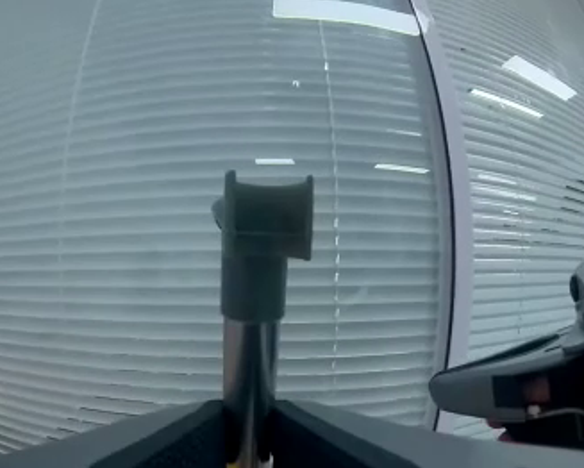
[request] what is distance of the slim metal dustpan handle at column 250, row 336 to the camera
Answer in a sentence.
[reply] That's 8.5 cm.
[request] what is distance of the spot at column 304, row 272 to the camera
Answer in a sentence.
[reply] That's 31.5 cm.
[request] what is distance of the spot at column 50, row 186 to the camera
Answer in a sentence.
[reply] That's 27.8 cm.
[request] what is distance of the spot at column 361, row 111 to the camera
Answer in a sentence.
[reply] That's 34.9 cm.
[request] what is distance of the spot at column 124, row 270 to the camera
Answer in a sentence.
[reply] That's 28.3 cm.
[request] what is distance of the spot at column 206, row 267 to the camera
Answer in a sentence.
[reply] That's 29.9 cm.
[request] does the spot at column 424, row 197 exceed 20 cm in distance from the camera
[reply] yes
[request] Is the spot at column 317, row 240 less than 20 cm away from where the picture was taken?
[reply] no
